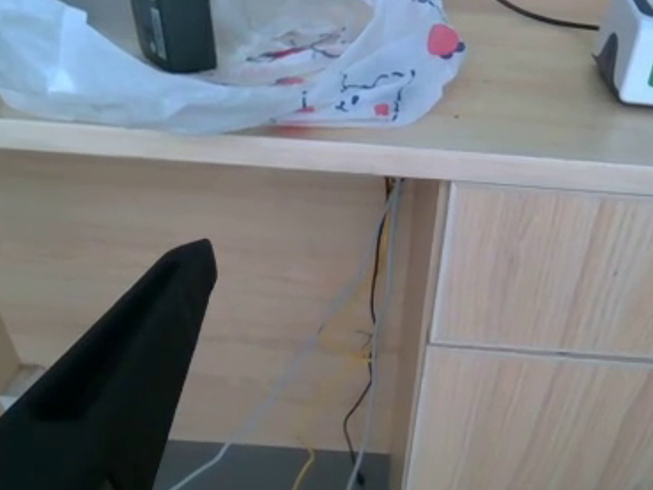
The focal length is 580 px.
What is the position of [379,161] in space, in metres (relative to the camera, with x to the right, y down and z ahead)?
(0.030, -0.047, 0.334)

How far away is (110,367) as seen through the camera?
0.095 m

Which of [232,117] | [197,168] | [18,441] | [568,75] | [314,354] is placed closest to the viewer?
[18,441]

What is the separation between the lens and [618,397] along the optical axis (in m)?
0.422

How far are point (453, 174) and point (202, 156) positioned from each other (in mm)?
145

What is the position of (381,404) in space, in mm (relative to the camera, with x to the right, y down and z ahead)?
(105, 314, 1116)

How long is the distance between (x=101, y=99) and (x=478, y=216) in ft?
0.689

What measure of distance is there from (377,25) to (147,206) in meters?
0.638

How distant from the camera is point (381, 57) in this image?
35.8 centimetres

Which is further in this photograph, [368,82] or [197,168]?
[197,168]

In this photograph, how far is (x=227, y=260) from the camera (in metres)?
0.987

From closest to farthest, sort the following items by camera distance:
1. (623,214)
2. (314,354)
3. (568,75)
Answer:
(623,214) → (568,75) → (314,354)

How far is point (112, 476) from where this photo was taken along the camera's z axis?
85 mm

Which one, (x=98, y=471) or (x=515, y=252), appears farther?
(x=515, y=252)

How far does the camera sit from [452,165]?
330 millimetres

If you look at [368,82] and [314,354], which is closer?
[368,82]

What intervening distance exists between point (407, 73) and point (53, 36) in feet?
0.633

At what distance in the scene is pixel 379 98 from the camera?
349 mm

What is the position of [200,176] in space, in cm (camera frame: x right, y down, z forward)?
(-18.7, -10.0, 90.5)

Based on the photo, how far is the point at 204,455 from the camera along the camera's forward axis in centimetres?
123.1

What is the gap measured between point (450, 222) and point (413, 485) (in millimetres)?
280

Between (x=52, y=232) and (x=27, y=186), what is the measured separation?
0.279ft

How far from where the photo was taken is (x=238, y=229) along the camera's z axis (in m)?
0.946
